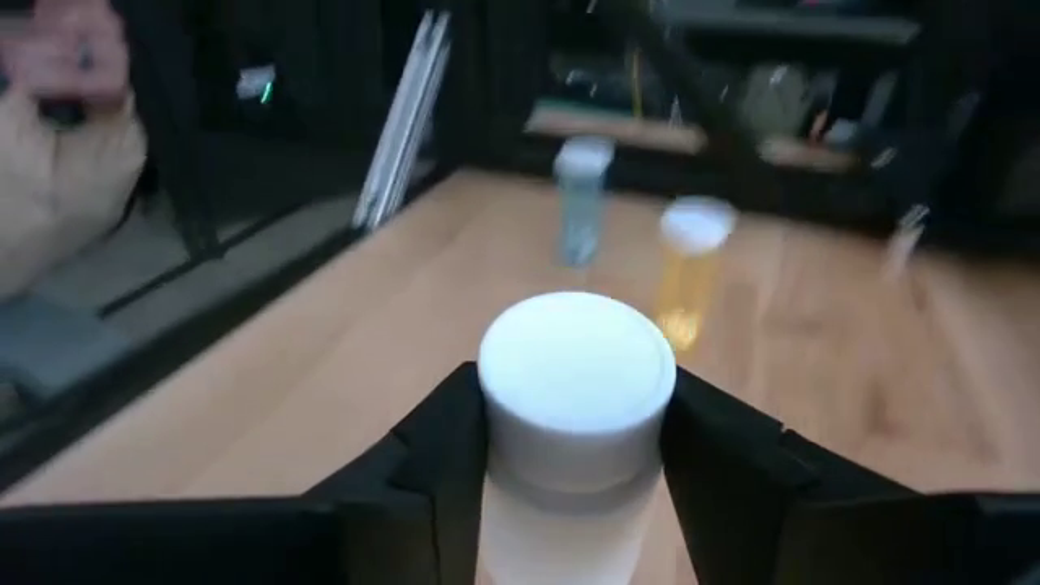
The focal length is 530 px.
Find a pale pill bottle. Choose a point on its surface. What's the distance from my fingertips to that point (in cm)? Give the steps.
Where the fingertips would meet: pixel (579, 383), depth ~ 10.9 cm
Pale pill bottle: pixel (576, 363), depth ~ 9.1 cm
Forward = object depth - fingertip depth = 9.1 - 10.9 = -1.8 cm
Right of the fingertips ~ -0.2 cm
Down from the fingertips ~ -0.6 cm
Distance = sqrt(forward**2 + right**2 + down**2) = sqrt((-1.8)**2 + (-0.2)**2 + (-0.6)**2) = 1.9 cm
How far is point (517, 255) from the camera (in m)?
0.31
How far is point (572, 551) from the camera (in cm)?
9.6
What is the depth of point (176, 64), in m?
0.48
